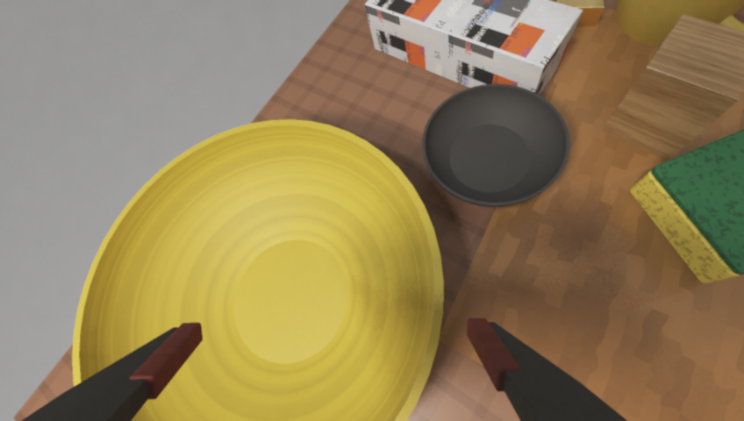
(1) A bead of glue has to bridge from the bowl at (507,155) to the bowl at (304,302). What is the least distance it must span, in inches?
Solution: ~1.2 in.
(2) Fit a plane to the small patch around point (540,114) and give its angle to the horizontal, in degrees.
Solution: ~59°.
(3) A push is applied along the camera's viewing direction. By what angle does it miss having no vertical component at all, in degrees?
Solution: ~66°.
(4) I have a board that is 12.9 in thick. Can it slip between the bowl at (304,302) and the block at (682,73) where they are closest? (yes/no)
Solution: No.
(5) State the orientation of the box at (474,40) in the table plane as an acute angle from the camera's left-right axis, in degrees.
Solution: ~36°.
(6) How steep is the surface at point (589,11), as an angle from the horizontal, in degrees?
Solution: ~88°.
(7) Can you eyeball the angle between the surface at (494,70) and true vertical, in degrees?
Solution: ~0°.
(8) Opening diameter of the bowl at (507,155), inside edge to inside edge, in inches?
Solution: ~3.7 in.
